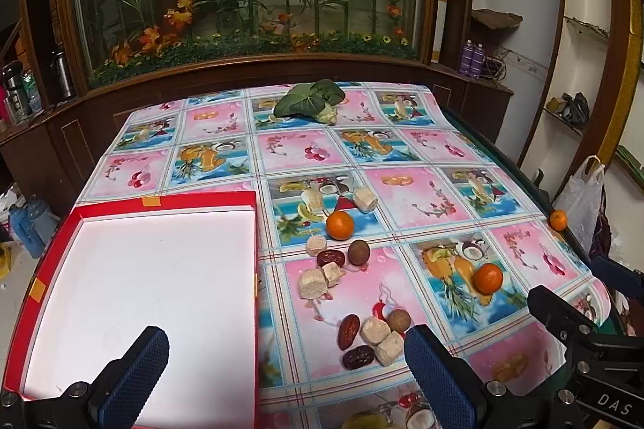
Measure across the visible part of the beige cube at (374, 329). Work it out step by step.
True span: about 2.4 cm
Edge pixels: (363, 341), (384, 320)
Span in the image = sqrt((384 - 363)^2 + (341 - 320)^2) = 30 px
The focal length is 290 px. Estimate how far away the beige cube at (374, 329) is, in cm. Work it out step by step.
Depth = focal length * true span / span in the image = 290 * 2.4 / 30 = 23.2 cm
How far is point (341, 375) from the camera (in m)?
0.215
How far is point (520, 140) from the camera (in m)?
1.219
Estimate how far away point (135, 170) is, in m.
0.431
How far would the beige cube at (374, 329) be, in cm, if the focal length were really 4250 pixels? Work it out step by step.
Depth = focal length * true span / span in the image = 4250 * 2.4 / 30 = 340.0 cm
